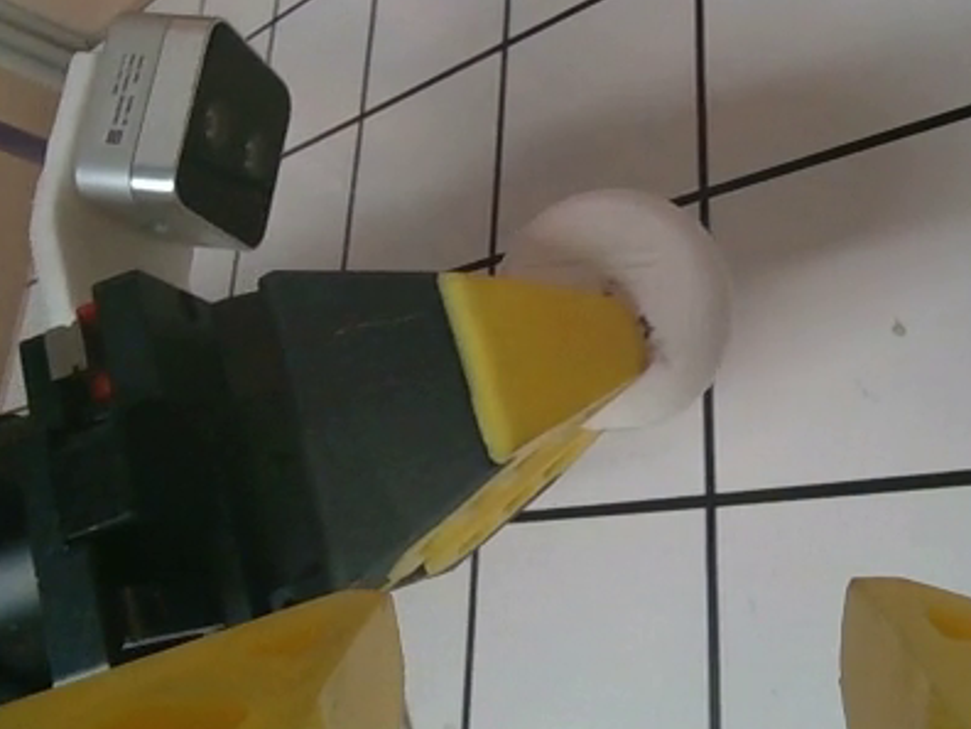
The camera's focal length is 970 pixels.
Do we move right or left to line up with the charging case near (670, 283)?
right
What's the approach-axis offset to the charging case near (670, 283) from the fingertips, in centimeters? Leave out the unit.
10
